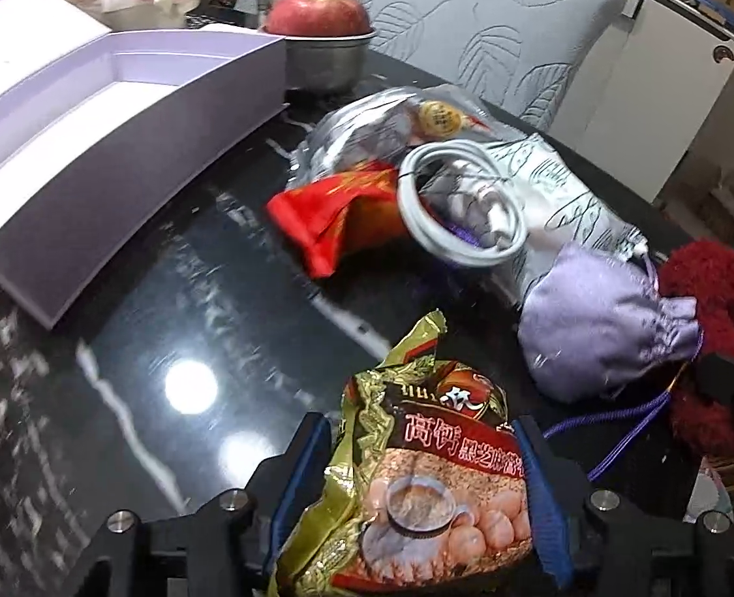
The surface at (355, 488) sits 8.5 cm from the camera.
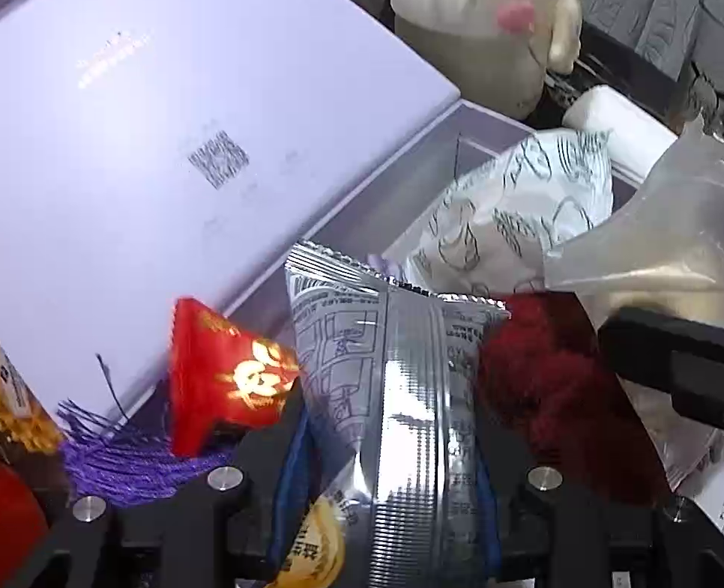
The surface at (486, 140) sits 21.1 cm from the camera.
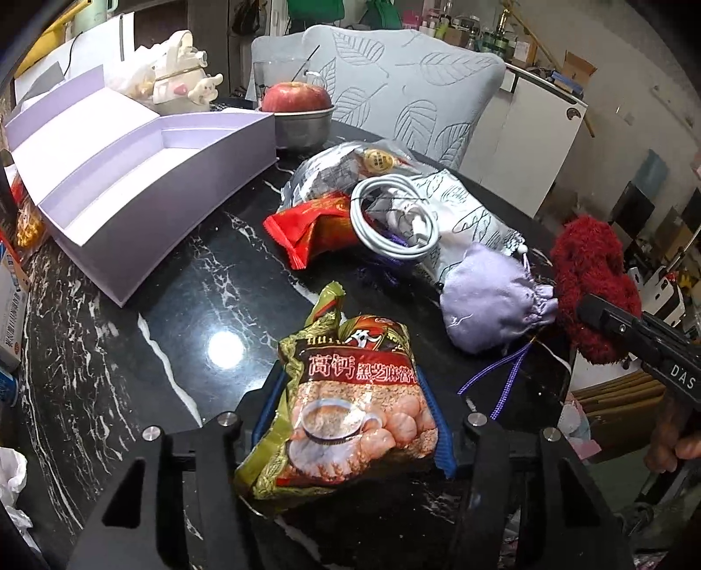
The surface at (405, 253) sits 14.1 cm from the camera.
